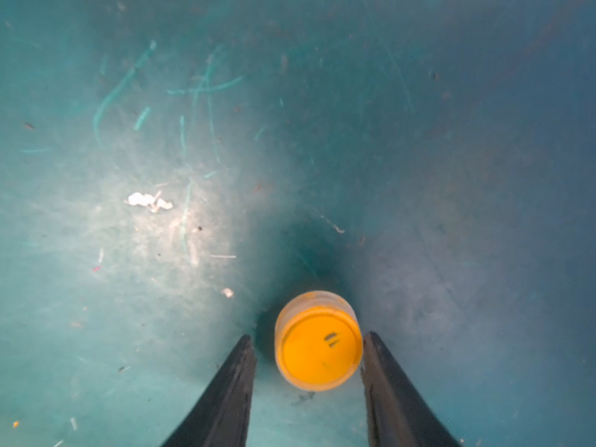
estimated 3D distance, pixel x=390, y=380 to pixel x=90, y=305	4.3 inches
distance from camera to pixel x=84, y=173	3.4 inches
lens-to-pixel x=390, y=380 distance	2.9 inches
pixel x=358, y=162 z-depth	3.6 inches
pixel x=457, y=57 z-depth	3.4 inches
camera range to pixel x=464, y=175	3.8 inches
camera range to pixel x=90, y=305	3.9 inches
